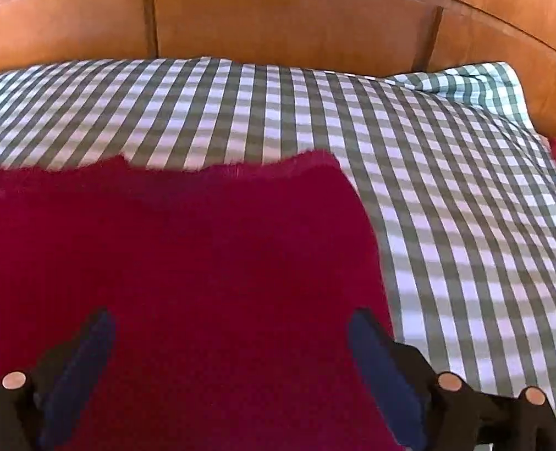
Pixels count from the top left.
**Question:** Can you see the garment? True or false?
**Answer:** true

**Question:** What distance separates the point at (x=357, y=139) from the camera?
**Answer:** 32.1 centimeters

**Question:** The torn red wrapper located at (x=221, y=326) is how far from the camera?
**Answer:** not visible

